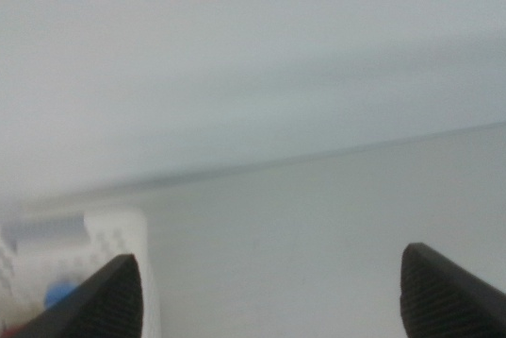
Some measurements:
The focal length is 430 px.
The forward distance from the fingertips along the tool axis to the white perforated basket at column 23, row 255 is 26 cm.
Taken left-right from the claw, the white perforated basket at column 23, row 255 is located 23 cm to the left.
